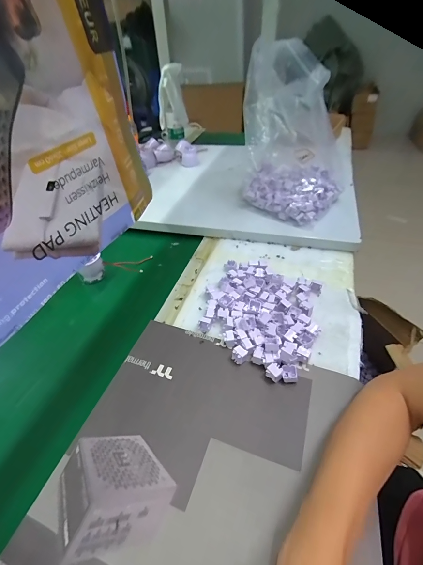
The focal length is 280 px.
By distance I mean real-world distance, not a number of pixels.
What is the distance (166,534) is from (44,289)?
0.279m

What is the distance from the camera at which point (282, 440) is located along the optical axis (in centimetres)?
34.8

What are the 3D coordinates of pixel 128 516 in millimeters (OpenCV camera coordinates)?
(-90, 253, 305)

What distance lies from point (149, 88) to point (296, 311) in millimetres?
1176

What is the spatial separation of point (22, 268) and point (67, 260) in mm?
42

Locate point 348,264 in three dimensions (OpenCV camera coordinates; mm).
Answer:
(285, -37, 587)

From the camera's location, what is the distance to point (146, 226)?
2.376ft

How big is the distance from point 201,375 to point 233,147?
0.865 metres

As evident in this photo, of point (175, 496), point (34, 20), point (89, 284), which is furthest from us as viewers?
point (89, 284)

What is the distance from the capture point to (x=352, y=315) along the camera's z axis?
0.477 meters

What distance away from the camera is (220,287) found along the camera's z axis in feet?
1.815

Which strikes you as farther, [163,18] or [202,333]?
[163,18]

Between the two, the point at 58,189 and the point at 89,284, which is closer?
the point at 58,189

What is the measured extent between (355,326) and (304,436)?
8.02 inches

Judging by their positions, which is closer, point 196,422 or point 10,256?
point 10,256

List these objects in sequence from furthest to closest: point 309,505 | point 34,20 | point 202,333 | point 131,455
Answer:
point 202,333 → point 131,455 → point 309,505 → point 34,20

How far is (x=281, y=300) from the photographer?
1.621ft

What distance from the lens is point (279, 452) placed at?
34.0 centimetres

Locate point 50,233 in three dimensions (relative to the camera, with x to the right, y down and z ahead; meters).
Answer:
(-0.133, -0.040, 0.234)

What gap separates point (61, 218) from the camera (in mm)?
240

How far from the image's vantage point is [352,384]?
1.304 ft

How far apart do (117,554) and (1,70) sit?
0.424 metres

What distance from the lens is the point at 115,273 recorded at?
0.609m
